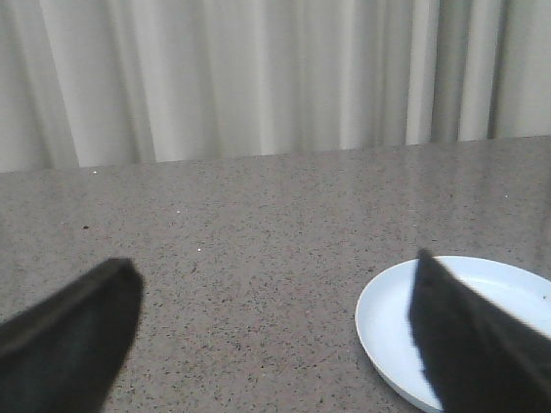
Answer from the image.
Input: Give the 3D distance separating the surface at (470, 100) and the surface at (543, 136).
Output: 5.1 inches
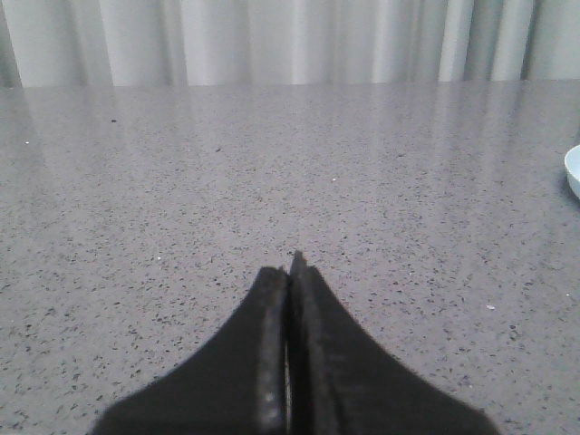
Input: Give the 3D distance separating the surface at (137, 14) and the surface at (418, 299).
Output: 25.6 inches
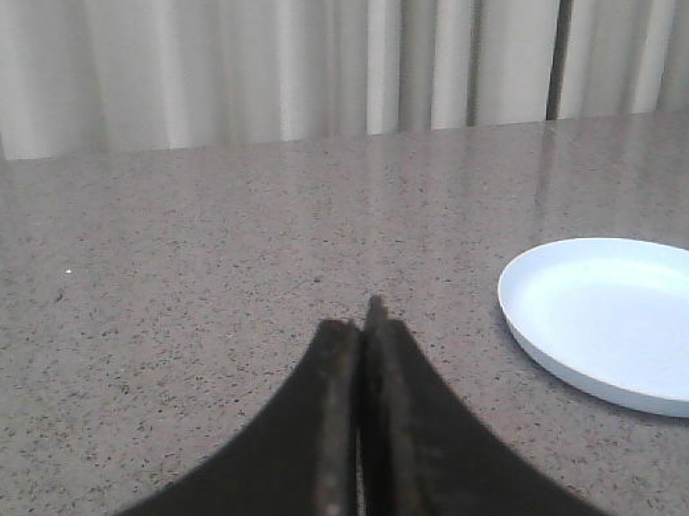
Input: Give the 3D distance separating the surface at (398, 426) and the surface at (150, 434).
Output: 11.6 inches
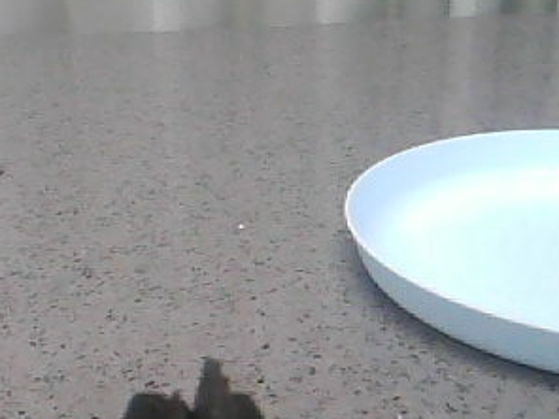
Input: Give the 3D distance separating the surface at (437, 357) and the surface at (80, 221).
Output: 6.6 inches
